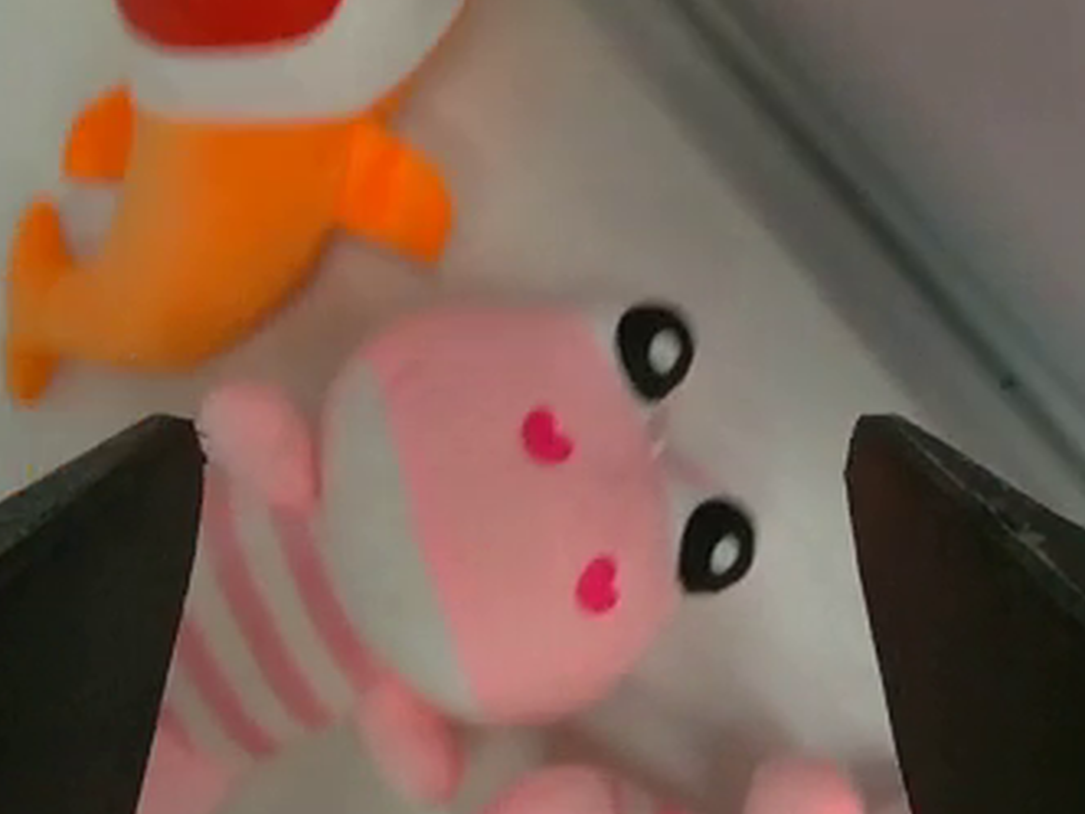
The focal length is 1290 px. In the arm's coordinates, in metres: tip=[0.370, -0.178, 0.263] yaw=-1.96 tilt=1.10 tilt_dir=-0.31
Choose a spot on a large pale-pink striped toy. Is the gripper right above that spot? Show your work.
Large pale-pink striped toy: at (465, 550)
Where the gripper would land: (647, 505)
Offset right in the picture ≈ -0.044 m
Offset up in the picture ≈ -0.012 m
Picture right, in the arm's axes = (cos(yaw), sin(yaw)) = (cos(-1.96), sin(-1.96)) = (-0.379, -0.925)
Picture up, in the arm's axes = (-sin(yaw), cos(yaw)) = (0.925, -0.379)
Move = offset right × picture right + offset up × picture up = -0.044 × (-0.379, -0.925) + (-0.012) × (0.925, -0.379) = (0.006, 0.045) m
Goal = tip + move = (0.370, -0.178) + (0.006, 0.045) = (0.376, -0.133) m
Length of the move = √(0.006² + 0.045²) = 0.045 m
Lined up (within 0.02 m)? 0.045 ≥ 0.02, so no
